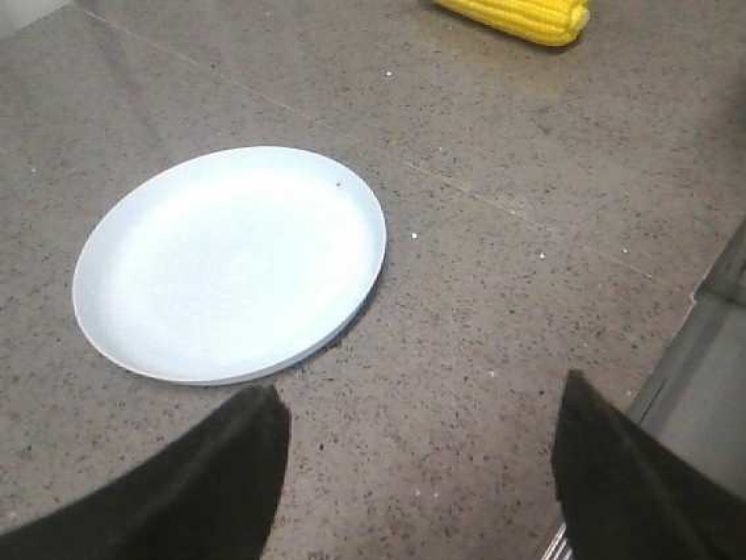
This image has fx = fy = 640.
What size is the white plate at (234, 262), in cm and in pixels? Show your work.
Physical size ≈ 18.2 cm
Opposite edges: (73, 305), (386, 227)
Size in pixels = √((386 - 73)² + (305 - 227)²) = 323 px
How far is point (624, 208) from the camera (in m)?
0.411
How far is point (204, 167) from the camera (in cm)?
43.9
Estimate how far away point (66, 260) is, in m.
0.417
